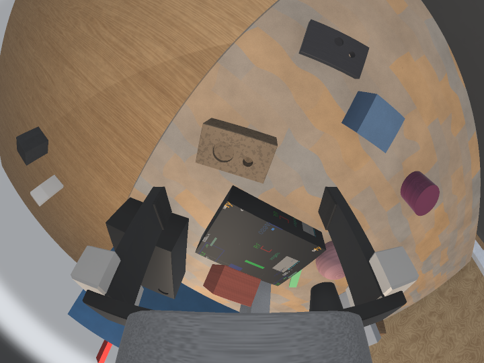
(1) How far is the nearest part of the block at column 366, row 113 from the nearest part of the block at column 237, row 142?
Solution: 0.071 meters
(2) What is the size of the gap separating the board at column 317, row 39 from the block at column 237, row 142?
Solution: 0.088 meters
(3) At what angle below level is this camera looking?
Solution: 60 deg
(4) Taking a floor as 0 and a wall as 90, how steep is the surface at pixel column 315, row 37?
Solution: 0 deg
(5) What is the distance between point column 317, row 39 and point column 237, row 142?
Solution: 0.123 meters
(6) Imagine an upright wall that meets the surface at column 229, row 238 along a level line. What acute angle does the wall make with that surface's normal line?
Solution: 0 deg
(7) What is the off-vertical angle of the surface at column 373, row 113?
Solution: 90 deg
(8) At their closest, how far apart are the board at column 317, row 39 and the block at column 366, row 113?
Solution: 0.013 meters
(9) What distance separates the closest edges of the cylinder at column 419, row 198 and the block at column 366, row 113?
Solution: 0.088 meters
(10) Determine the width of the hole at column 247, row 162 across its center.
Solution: 0.010 meters
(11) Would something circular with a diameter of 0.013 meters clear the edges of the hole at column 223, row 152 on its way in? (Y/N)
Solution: Y
